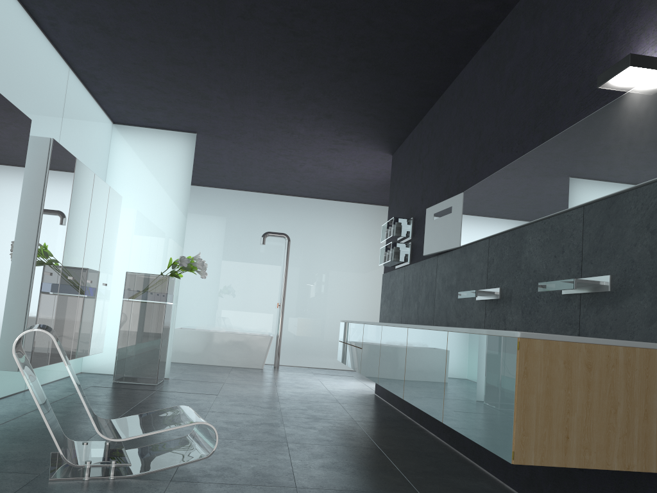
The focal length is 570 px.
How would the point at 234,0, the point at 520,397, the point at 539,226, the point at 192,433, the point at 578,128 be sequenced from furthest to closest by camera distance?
the point at 234,0 → the point at 192,433 → the point at 539,226 → the point at 578,128 → the point at 520,397

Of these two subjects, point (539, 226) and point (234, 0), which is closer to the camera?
point (539, 226)

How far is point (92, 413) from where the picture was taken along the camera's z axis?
379cm

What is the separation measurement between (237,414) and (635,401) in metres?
4.33

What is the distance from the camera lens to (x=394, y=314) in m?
7.91

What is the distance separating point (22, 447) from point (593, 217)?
159 inches

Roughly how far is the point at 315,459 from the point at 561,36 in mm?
3515

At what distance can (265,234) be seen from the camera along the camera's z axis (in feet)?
39.1

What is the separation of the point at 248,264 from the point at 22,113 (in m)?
7.97

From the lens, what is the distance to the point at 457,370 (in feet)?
10.3

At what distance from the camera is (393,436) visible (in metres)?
5.54

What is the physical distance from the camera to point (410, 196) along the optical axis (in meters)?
7.69

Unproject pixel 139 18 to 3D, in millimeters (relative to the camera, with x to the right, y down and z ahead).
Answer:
(-1816, -2311, 5467)

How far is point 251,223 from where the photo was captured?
12.7m

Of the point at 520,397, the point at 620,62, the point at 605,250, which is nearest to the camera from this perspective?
the point at 520,397

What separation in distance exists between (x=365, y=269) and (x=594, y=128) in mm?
9638

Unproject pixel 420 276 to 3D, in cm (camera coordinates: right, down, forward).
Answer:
(109, 21, 676)

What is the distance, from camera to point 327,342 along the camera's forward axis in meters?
12.6

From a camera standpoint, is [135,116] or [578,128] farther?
[135,116]

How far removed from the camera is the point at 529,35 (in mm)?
4401

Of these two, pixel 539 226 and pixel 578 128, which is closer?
pixel 578 128

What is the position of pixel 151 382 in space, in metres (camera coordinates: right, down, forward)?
(-2.39, 1.67, 7.66)

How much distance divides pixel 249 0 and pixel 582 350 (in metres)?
4.09
